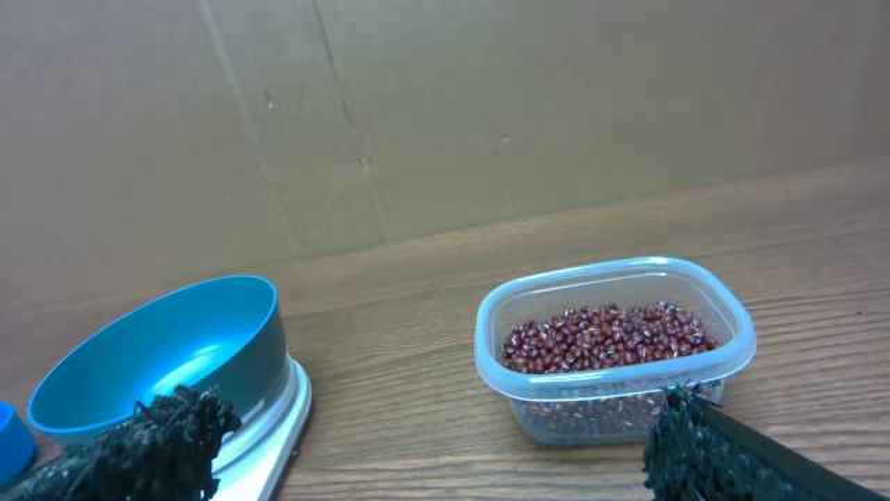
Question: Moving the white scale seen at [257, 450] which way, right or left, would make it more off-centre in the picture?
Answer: Left

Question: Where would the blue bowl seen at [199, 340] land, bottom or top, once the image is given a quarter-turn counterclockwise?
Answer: Bottom

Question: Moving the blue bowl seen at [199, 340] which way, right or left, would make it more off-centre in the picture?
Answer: Left

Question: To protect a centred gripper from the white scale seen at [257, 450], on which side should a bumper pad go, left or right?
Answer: Left

